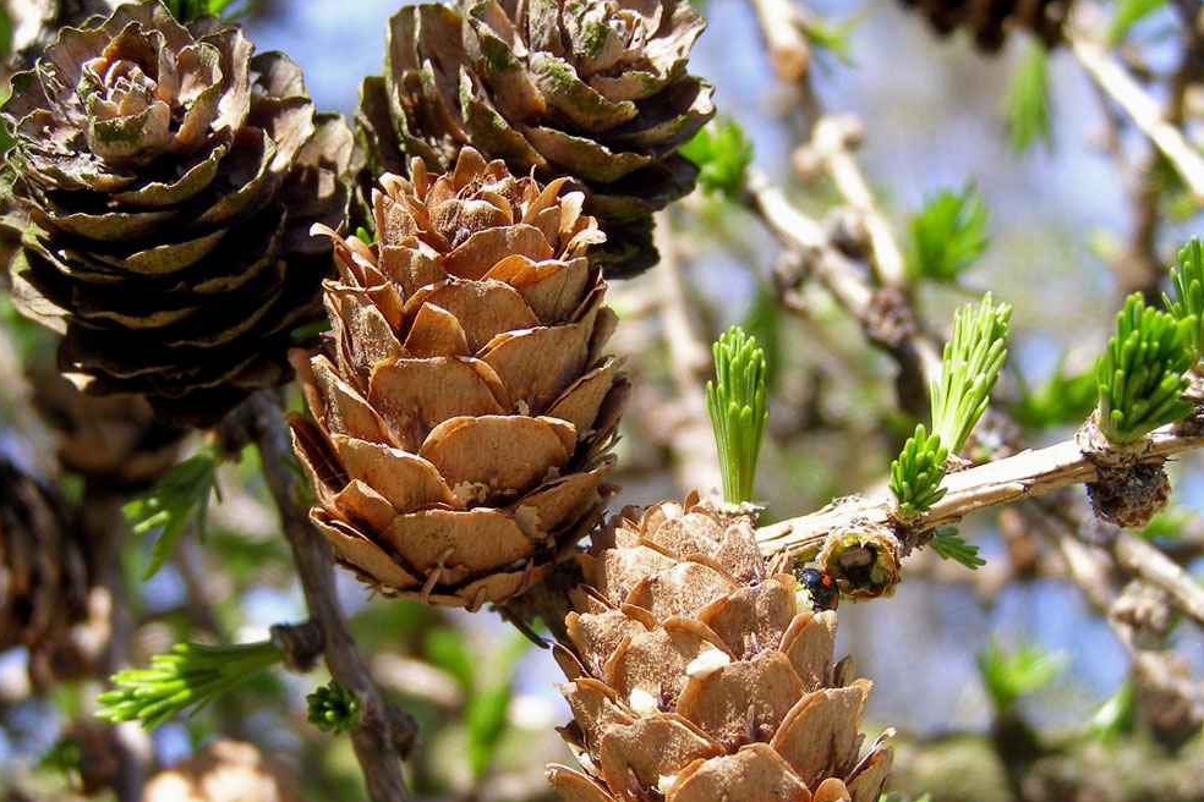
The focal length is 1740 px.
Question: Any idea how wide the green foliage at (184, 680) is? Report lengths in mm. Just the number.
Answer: 6

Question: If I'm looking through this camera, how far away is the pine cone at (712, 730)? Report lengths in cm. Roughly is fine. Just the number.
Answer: 12

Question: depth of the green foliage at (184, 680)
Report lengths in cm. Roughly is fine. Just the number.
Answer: 15

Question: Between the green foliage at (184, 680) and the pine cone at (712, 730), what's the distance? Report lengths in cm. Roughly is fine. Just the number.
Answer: 5

